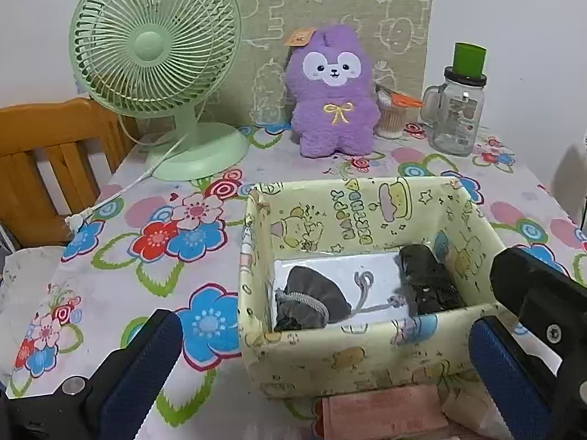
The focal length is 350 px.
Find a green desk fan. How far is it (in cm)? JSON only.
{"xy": [155, 32], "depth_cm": 31.1}
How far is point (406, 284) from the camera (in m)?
0.322
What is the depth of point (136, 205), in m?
0.432
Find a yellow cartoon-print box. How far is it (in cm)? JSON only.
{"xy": [358, 215], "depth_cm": 32.1}
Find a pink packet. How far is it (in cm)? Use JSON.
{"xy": [398, 411], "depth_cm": 22.5}
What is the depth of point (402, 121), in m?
0.588
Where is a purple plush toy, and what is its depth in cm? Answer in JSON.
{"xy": [330, 73], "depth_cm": 49.9}
